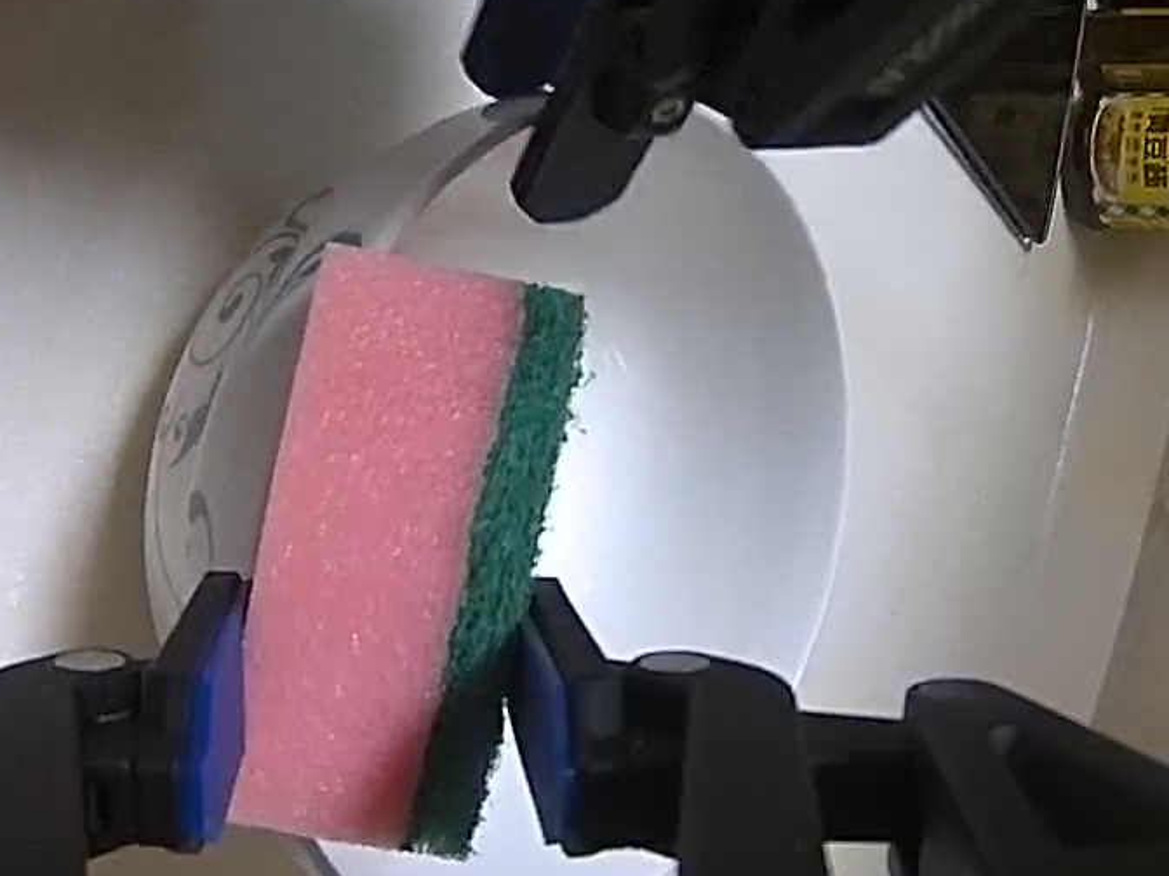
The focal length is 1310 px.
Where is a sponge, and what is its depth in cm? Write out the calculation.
Pixel: (432, 381)
Opposite edges: (264, 526), (529, 584)
Size in the image = √((529 − 264)² + (584 − 526)²) = 271 px
Actual size ≈ 2.8 cm
Distance from the camera = focal length × actual size / size in the image = 1310 × 2.8 / 271 = 13.5 cm
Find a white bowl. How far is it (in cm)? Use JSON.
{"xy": [693, 530], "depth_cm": 24.7}
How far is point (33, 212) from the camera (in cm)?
23.9
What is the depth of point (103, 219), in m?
0.249
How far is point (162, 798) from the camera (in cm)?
9.8
